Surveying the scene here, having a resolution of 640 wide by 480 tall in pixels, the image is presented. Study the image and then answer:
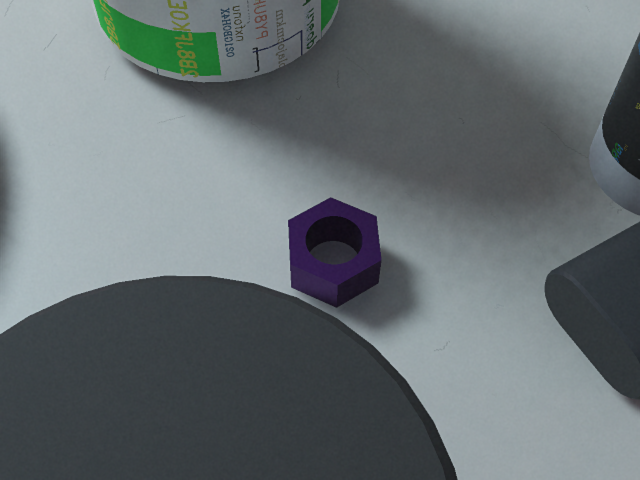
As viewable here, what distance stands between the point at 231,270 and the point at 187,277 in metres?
0.120

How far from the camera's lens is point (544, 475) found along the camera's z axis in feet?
0.713

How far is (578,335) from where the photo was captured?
9.16 inches

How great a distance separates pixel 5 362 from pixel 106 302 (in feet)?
0.054

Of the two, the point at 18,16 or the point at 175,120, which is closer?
the point at 175,120

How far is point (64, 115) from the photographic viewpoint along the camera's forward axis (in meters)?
0.281

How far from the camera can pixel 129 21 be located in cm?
26.8

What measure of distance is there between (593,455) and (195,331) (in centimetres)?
13.8

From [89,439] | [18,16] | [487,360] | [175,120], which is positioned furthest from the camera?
[18,16]

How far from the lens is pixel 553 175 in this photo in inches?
10.58

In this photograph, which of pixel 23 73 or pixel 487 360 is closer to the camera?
pixel 487 360

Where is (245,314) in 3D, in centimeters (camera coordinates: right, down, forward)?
(-1.1, 1.1, 12.5)

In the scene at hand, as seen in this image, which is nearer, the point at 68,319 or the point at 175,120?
the point at 68,319

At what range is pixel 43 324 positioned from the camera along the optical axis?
0.408 ft

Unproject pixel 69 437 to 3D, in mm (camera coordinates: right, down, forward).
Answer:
(-34, 27, 115)

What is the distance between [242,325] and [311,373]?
0.013 m

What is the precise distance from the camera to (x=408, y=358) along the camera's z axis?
235 millimetres

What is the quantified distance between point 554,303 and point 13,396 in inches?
6.33

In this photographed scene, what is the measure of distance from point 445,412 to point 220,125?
0.392ft

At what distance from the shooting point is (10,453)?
11.4cm

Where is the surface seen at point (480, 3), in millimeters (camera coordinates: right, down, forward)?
(59, -87, 311)

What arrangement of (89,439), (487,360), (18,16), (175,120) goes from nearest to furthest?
1. (89,439)
2. (487,360)
3. (175,120)
4. (18,16)

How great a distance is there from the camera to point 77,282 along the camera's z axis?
0.811ft
